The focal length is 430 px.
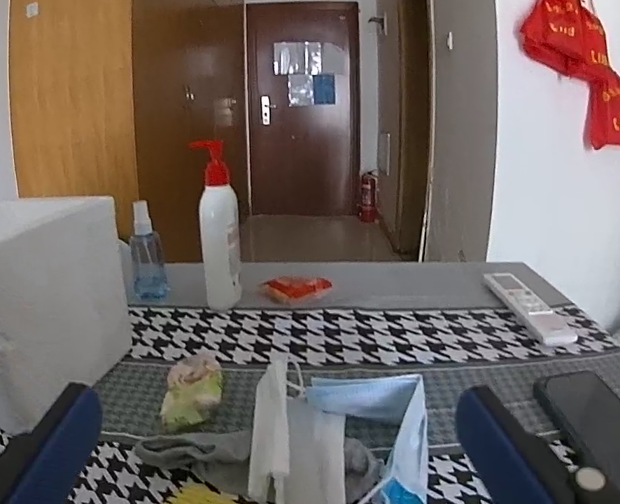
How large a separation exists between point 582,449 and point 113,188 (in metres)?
1.601

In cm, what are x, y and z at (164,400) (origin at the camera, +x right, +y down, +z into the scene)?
(-12.3, 12.6, 33.4)

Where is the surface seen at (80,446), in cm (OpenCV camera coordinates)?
(-5.3, 4.6, 8.3)

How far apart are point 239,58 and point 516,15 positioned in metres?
2.734

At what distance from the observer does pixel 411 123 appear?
2.711m

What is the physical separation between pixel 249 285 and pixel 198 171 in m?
1.872

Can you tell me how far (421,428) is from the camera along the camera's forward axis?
0.898ft

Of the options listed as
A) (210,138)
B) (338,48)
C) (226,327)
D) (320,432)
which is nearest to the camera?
(320,432)

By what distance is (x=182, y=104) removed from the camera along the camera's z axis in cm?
193.8

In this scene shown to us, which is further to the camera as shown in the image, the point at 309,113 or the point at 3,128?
the point at 309,113

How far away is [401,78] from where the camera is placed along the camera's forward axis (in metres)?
2.705

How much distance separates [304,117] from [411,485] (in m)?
3.813

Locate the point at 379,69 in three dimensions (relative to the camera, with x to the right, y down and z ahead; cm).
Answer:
(62.6, -158.8, 348.1)

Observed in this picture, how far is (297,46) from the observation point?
3579 mm

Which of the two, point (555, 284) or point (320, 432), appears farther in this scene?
point (555, 284)

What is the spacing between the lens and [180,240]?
1.992 metres

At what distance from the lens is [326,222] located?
12.522 ft

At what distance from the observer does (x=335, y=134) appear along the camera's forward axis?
12.576 ft

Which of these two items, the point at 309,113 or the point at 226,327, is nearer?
the point at 226,327

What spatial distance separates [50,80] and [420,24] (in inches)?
87.15

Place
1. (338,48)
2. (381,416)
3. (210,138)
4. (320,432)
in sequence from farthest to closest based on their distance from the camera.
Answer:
1. (338,48)
2. (210,138)
3. (381,416)
4. (320,432)

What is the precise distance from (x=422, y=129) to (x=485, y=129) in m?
1.376

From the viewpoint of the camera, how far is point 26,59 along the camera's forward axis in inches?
51.40
